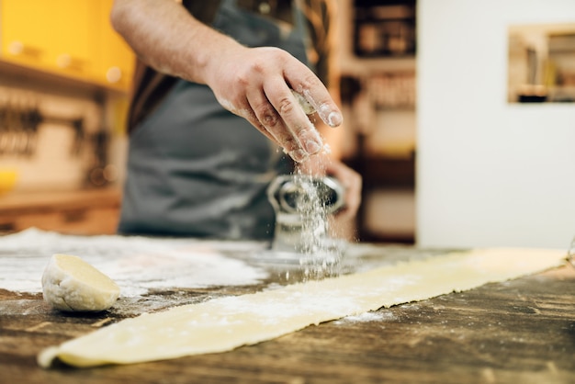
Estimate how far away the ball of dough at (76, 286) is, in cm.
69.5
